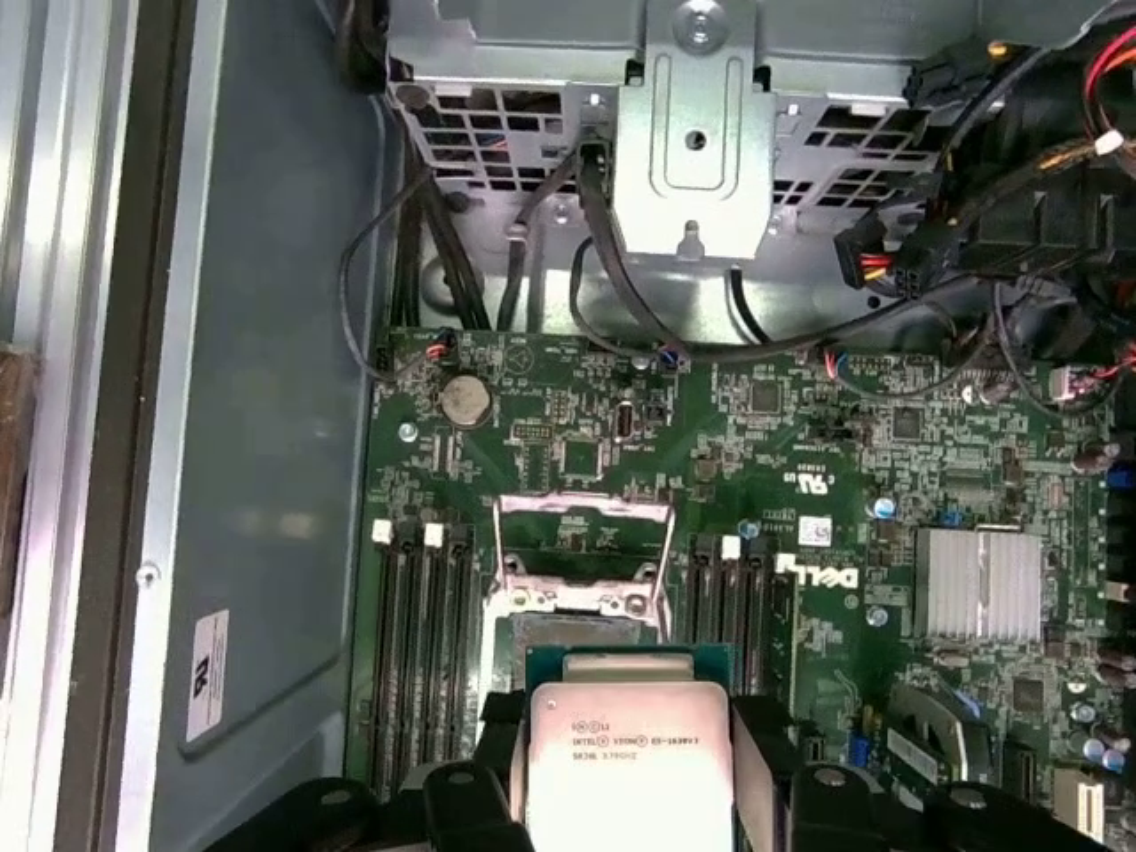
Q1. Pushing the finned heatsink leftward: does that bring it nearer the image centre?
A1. Yes.

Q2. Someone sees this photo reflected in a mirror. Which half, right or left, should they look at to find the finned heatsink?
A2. Left.

